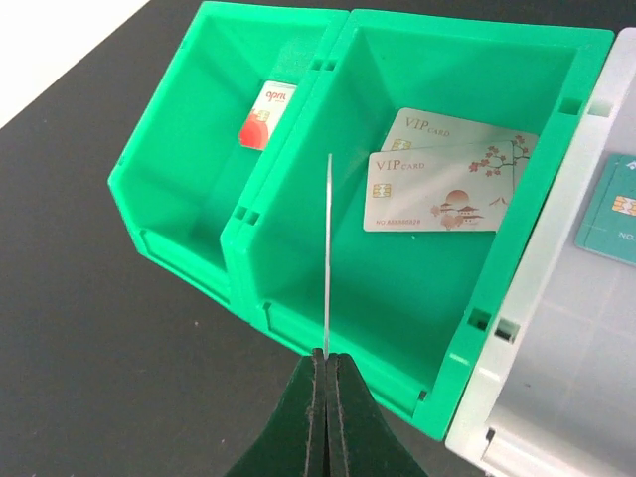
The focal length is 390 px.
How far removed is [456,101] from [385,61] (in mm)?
48

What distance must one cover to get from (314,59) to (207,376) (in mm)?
216

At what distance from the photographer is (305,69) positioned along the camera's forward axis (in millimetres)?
270

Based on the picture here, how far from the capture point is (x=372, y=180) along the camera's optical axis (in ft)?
0.819

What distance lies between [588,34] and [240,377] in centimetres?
26.0

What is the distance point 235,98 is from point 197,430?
24.0cm

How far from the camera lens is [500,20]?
25.3cm

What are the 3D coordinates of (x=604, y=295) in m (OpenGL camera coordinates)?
(0.142, -0.027, -0.188)

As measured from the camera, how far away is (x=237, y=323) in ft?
0.897

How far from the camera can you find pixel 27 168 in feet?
1.491

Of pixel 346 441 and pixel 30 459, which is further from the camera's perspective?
pixel 30 459

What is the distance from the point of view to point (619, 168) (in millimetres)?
199

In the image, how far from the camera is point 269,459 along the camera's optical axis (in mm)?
53

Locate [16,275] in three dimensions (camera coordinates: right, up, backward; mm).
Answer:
(-314, -38, -405)

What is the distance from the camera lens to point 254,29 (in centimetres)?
24.8

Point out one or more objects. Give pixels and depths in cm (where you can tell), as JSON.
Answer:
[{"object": "red-and-white card", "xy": [265, 114], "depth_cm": 29.9}, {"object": "teal card", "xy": [611, 214], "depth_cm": 19.4}, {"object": "green tray", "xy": [288, 204], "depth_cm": 20.1}, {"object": "thin credit card", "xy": [328, 248]}, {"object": "white bin", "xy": [556, 338], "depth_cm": 19.2}]

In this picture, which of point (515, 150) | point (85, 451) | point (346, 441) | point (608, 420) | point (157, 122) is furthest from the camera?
point (85, 451)

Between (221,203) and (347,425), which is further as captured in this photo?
(221,203)
